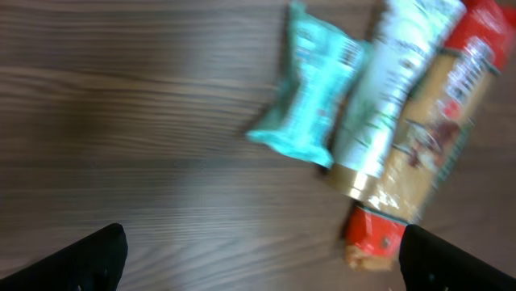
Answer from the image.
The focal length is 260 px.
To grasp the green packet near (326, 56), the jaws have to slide right.
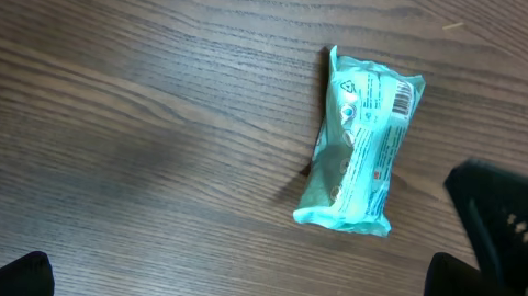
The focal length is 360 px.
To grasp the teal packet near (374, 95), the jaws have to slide right.
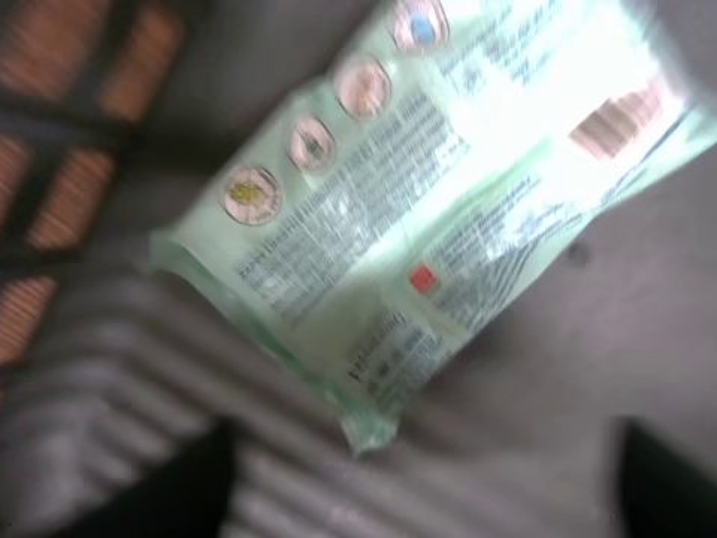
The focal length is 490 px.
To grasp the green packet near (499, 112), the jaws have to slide right.
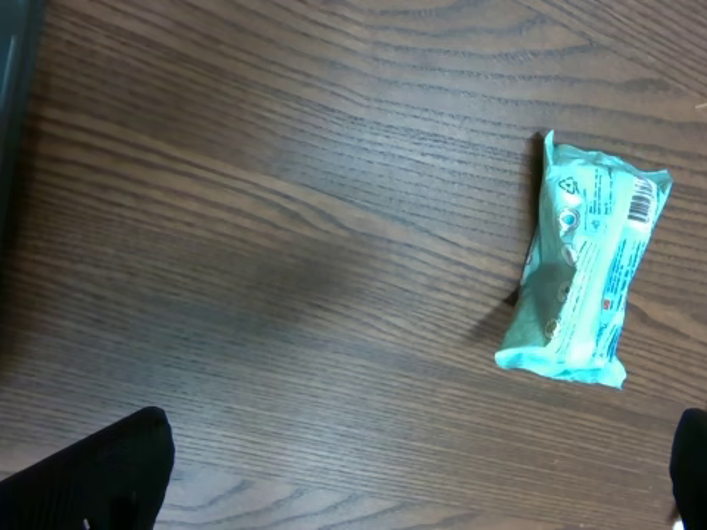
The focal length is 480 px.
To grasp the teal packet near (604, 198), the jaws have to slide right.
